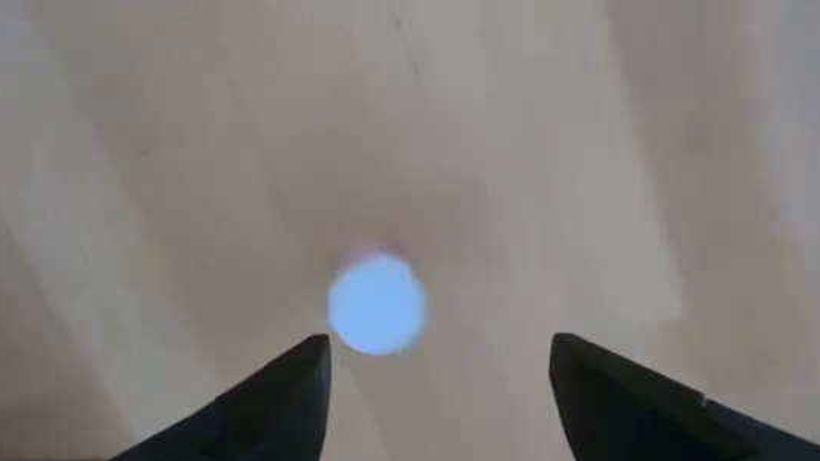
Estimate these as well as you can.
Prompt: Which way should the end effector shift to line up with the lone bottle located at column 378, row 306, left or right?
Response: Left, judging by the image.

Prompt: Distance from the jaw tips to the lone bottle located at column 378, row 306 along the approach axis (inches)?
Response: Approx. 1.0 inches.

